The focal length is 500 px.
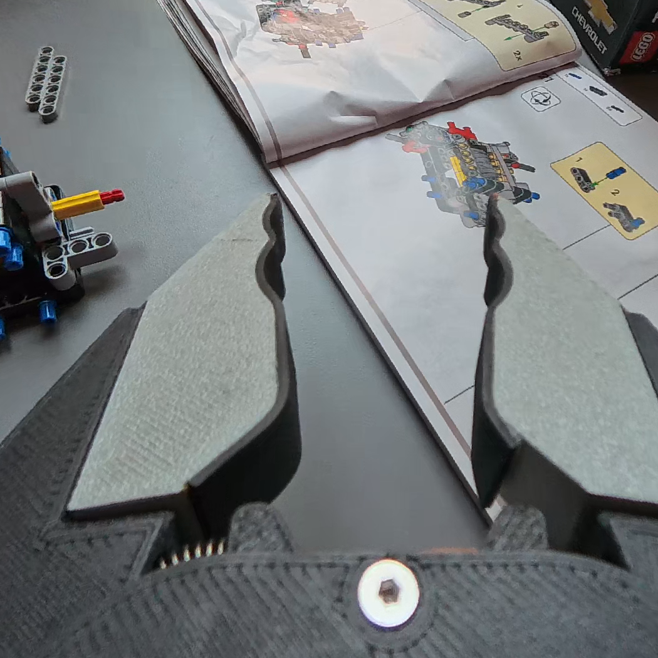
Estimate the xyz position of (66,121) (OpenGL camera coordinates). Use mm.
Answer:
(-126, 103, -248)

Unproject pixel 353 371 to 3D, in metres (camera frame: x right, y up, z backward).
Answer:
(0.010, -0.014, -0.185)

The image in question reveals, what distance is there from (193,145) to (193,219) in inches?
1.82

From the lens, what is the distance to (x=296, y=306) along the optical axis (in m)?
0.198

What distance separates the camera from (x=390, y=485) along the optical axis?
16.8cm

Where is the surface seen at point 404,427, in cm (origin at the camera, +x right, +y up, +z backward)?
(2.7, -3.1, -17.6)

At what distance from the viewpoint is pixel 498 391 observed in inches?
3.01

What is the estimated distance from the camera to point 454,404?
0.175 meters

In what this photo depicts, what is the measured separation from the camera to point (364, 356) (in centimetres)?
18.8

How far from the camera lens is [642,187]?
21.4 cm

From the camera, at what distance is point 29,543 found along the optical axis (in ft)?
0.218

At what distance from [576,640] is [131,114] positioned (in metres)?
0.270

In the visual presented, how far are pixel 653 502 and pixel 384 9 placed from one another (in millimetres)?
305

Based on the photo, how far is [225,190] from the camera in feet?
0.739

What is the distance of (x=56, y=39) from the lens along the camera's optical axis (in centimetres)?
27.8
